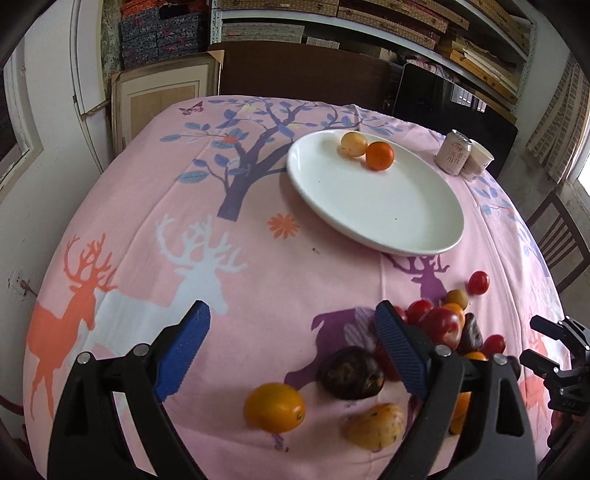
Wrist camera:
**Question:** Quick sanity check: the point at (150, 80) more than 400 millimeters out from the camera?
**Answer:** yes

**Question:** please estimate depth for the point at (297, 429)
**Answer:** 125 millimeters

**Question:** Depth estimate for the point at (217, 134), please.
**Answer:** 347 millimeters

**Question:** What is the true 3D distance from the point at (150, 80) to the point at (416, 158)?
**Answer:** 1211 millimeters

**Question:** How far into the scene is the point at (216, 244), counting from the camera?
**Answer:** 213 millimeters

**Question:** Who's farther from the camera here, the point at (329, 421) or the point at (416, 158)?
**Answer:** the point at (416, 158)

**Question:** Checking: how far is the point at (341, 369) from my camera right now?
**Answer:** 139 millimeters

